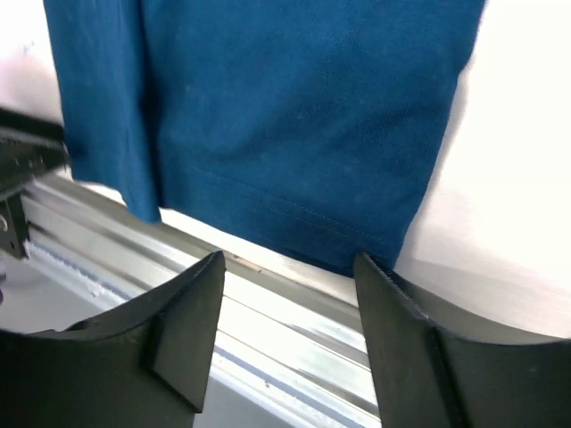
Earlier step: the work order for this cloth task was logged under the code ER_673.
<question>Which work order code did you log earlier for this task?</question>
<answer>The work order code logged earlier was ER_673.</answer>
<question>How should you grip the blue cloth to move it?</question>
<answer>Pinch it gently near an edge and lift slowly so that it doesn't bunch up or slip.</answer>
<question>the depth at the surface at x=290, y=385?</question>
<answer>about 20.9 centimeters</answer>
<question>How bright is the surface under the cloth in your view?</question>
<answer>Very bright, nearly washed out.</answer>
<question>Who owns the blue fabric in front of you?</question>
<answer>I can't tell from the photo who owns the blue fabric.</answer>
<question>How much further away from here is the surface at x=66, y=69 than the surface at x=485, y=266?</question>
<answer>about 5.9 centimeters</answer>
